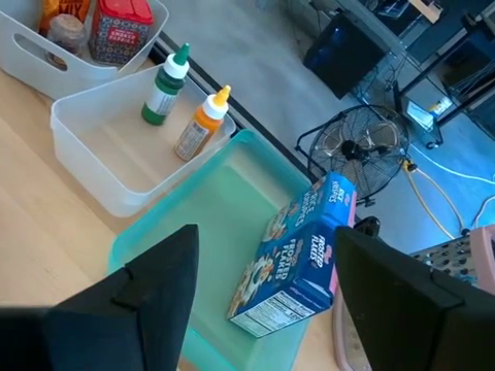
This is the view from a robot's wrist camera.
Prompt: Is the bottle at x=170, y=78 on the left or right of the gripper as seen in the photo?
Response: left

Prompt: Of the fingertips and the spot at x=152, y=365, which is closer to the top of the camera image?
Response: the fingertips

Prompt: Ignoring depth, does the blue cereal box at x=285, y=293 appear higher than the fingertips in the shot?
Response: no

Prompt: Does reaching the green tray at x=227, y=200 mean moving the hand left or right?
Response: left

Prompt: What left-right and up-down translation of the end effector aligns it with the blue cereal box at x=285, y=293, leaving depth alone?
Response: right by 2.8 cm, down by 13.2 cm

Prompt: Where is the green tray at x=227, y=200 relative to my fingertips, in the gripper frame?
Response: left by 2.7 cm, down by 12.3 cm, forward by 31.4 cm

